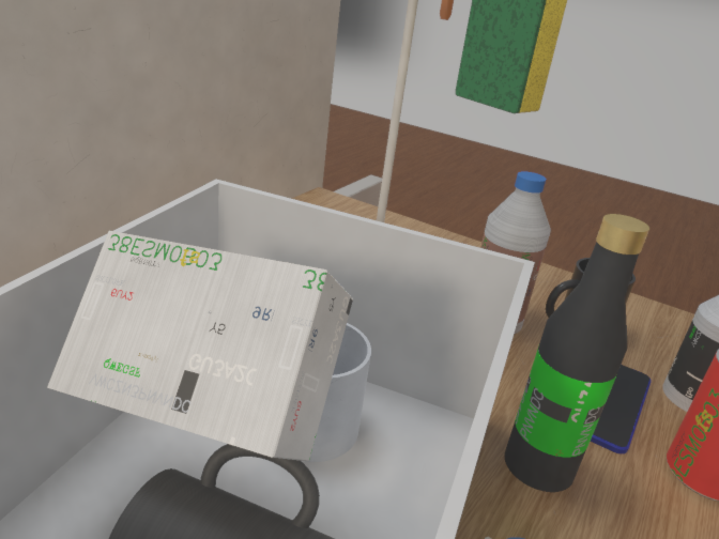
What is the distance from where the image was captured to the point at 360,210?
0.991 m

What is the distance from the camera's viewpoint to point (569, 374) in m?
0.451

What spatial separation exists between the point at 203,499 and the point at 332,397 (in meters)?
0.139

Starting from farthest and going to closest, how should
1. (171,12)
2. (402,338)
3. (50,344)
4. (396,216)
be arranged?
1. (396,216)
2. (171,12)
3. (402,338)
4. (50,344)

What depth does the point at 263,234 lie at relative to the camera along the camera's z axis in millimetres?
568

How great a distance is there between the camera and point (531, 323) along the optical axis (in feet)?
2.423

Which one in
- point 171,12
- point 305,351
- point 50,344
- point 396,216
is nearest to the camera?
point 305,351

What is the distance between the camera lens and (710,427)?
498mm

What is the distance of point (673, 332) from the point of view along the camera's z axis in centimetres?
76.2

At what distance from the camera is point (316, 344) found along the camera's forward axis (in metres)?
0.338

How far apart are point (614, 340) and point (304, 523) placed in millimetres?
252

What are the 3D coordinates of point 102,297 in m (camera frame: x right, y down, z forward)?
(-0.160, 0.018, 0.368)

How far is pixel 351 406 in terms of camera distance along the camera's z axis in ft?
1.586

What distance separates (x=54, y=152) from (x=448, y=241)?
0.406 m

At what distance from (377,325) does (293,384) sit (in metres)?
0.251

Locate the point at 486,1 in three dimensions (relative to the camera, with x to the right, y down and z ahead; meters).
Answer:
(0.109, -0.231, 0.523)

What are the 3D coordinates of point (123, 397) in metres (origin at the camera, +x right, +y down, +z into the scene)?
(-0.135, 0.073, 0.342)

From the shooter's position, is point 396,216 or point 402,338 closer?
point 402,338

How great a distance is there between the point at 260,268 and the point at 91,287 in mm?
115

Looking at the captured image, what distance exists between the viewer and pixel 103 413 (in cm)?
48.9

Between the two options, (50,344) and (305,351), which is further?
(50,344)

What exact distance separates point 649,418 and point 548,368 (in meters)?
0.215
